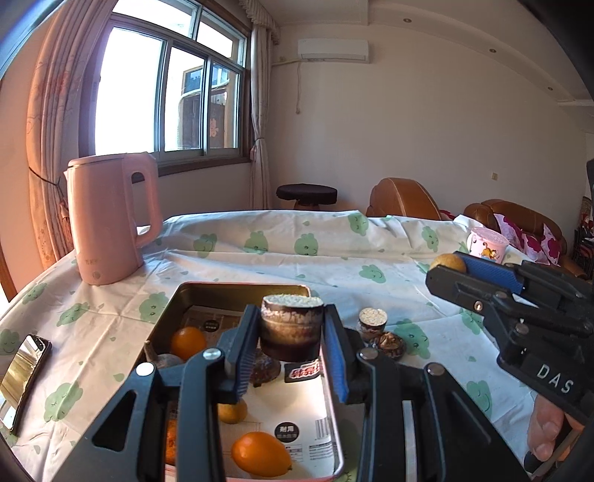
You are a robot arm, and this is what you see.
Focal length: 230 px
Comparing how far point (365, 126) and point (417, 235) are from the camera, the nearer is point (417, 235).
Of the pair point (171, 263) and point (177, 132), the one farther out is point (177, 132).
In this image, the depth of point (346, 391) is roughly 0.07 m.
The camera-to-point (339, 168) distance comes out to 2.34 m.
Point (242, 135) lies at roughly 2.05 m from the camera.
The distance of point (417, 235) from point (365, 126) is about 2.18 m.
